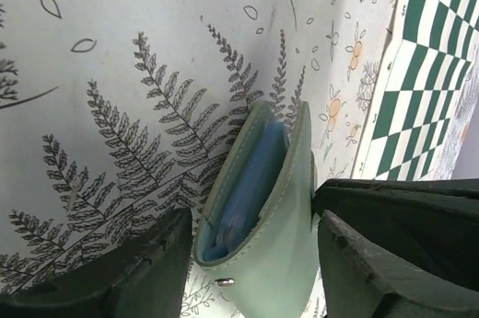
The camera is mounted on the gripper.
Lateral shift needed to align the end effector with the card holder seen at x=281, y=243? 1.2 centimeters right
